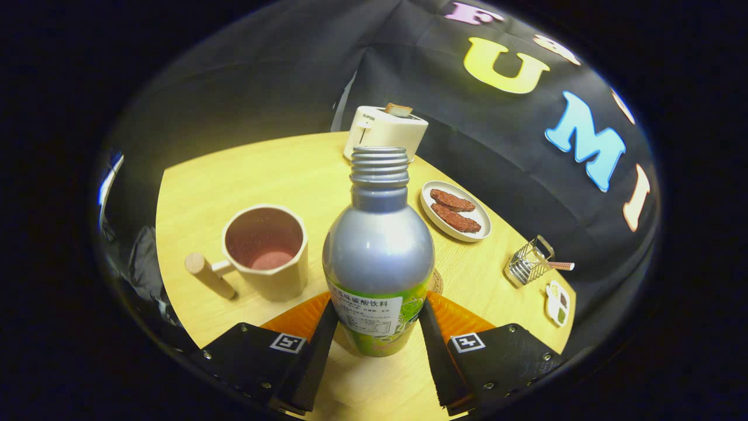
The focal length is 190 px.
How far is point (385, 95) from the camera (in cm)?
70.3
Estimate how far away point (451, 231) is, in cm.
35.4
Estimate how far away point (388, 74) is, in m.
0.635
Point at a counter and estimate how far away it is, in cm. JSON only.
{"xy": [292, 175], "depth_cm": 38.8}
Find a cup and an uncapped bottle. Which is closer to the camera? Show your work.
Cup: pixel (266, 251), depth ≈ 22.2 cm
Uncapped bottle: pixel (379, 258), depth ≈ 7.8 cm
Comparison: 7.8 < 22.2
Closer to the camera: uncapped bottle
